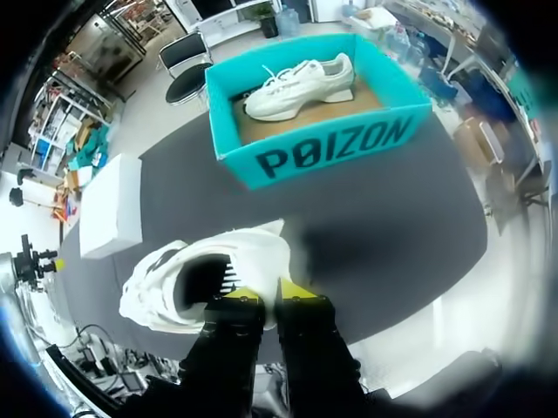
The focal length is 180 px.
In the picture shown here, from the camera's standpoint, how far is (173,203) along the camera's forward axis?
1.461 feet

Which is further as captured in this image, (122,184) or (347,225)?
(122,184)

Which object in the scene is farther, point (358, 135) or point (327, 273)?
point (327, 273)

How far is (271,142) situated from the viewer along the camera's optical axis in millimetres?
247

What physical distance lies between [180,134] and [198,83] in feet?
2.086

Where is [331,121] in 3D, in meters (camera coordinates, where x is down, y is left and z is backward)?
(-0.126, -0.082, -0.226)

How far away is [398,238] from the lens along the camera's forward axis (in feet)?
1.045

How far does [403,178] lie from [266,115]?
0.347m

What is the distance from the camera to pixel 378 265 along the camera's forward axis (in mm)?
319

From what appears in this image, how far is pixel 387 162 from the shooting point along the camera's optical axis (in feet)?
1.139

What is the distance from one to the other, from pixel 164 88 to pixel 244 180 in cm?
263.7

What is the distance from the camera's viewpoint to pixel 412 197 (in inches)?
12.72

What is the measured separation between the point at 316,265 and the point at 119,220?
0.516m

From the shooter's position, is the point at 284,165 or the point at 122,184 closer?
the point at 284,165

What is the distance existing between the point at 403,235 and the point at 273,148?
1.033 ft

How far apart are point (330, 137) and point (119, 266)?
736 mm

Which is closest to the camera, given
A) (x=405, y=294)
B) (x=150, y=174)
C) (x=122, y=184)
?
(x=405, y=294)

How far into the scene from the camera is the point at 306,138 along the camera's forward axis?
25.4 centimetres

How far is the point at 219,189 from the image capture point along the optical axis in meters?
0.420

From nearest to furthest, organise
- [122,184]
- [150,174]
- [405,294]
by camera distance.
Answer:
[405,294], [122,184], [150,174]

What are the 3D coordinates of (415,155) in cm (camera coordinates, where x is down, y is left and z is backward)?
(-13.6, -34.6, -33.3)

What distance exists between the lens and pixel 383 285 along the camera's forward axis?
0.309 meters

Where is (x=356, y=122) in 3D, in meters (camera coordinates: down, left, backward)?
(-0.135, -0.125, -0.234)
